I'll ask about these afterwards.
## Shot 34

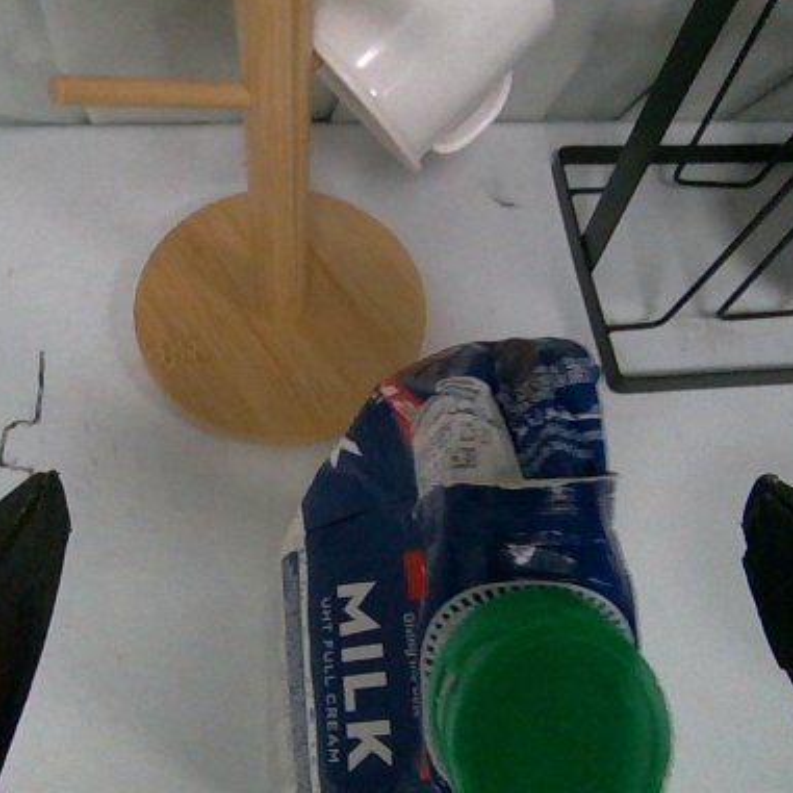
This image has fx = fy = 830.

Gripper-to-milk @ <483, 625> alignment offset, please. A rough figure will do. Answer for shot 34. right: 1 centimeter; down: 2 centimeters
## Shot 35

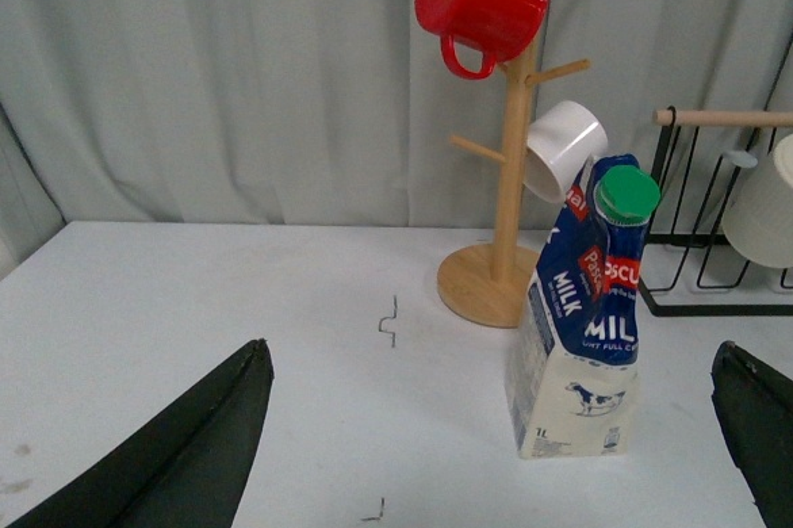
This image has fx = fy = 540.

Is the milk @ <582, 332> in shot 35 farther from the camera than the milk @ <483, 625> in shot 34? yes
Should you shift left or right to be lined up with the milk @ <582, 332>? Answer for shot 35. right
